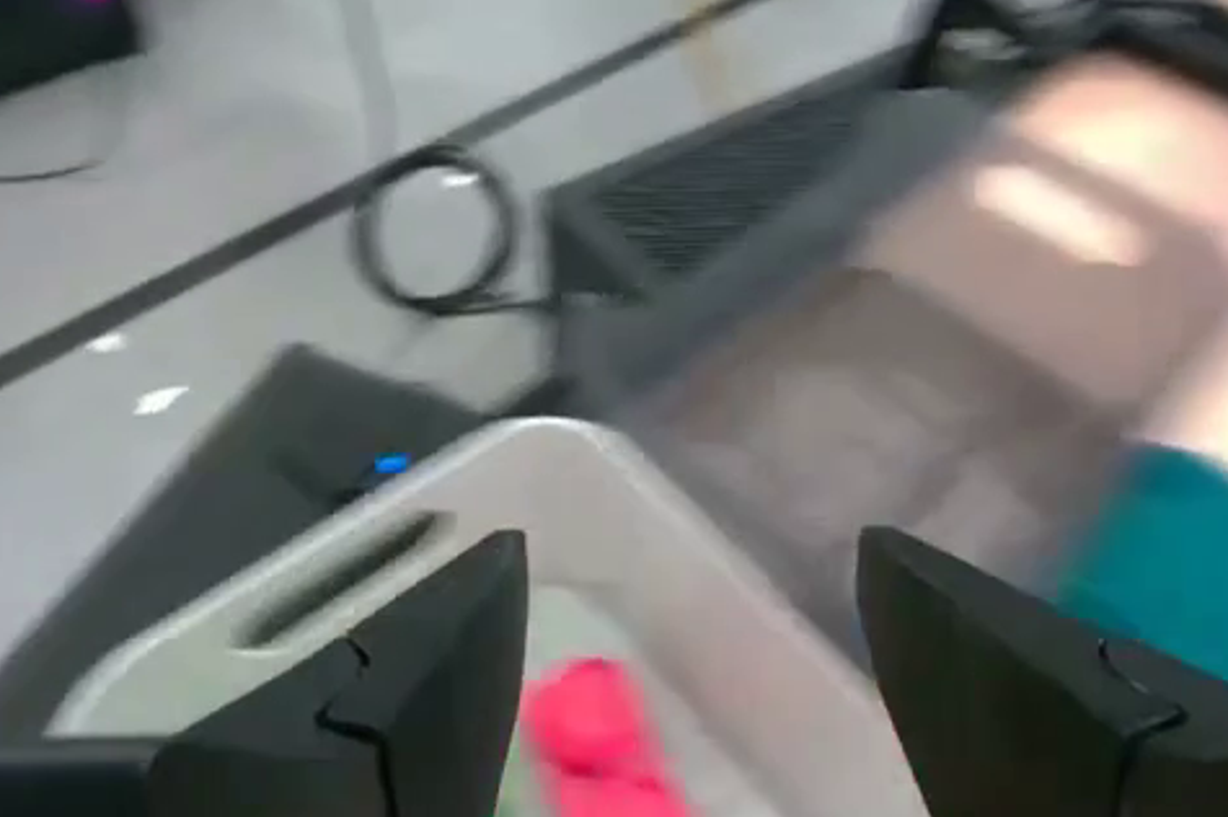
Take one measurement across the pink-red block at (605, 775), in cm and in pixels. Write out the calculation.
Real size ~ 3.0 cm
Endpoints: (550, 800), (659, 753)
Apparent size = sqrt((659 - 550)**2 + (800 - 753)**2) = 119 px
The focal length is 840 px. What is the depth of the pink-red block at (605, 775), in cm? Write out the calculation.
Distance = focal length * real size / apparent size = 840 * 3.0 / 119 = 21.2 cm
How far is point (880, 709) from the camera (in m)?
0.18
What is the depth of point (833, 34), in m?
2.10
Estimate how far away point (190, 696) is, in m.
0.18
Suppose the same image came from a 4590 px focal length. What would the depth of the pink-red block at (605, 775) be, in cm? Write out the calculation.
Distance = focal length * real size / apparent size = 4590 * 3.0 / 119 = 115.7 cm
